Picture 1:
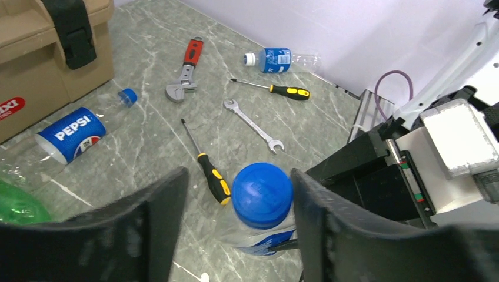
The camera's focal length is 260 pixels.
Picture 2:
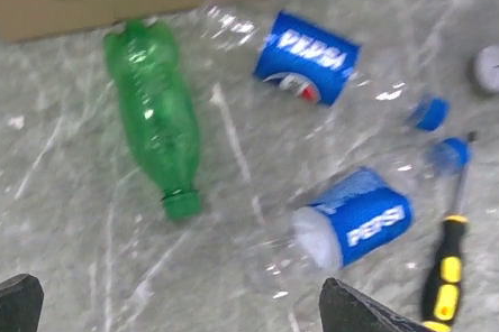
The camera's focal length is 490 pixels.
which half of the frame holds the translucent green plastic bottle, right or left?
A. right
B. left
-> B
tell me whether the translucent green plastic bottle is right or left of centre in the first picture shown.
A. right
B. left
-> B
